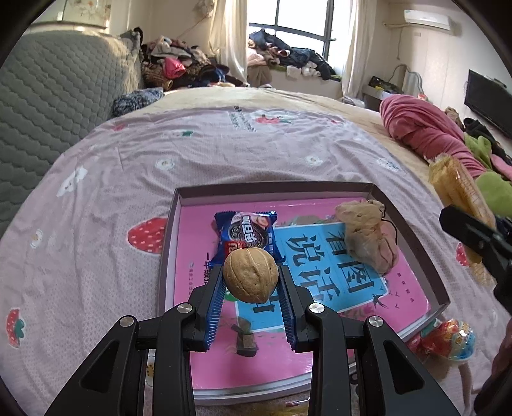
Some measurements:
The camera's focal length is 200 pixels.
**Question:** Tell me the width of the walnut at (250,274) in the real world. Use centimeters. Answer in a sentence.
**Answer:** The true width of the walnut at (250,274) is 3.1 centimeters.

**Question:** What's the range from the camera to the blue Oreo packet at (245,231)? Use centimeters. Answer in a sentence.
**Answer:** The camera sees the blue Oreo packet at (245,231) at a depth of 19.7 centimeters.

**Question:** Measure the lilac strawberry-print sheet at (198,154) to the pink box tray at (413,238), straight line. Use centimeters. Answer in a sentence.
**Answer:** The lilac strawberry-print sheet at (198,154) and the pink box tray at (413,238) sit about 37.5 centimeters from each other.

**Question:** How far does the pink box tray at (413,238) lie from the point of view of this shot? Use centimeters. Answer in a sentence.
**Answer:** The pink box tray at (413,238) appears at a camera distance of 20.6 centimeters.

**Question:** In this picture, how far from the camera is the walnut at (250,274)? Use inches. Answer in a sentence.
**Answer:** The estimated depth of the walnut at (250,274) from the camera is 4.0 inches.

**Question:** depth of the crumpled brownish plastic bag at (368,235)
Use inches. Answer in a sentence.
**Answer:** The camera sees the crumpled brownish plastic bag at (368,235) at a depth of 7.8 inches.

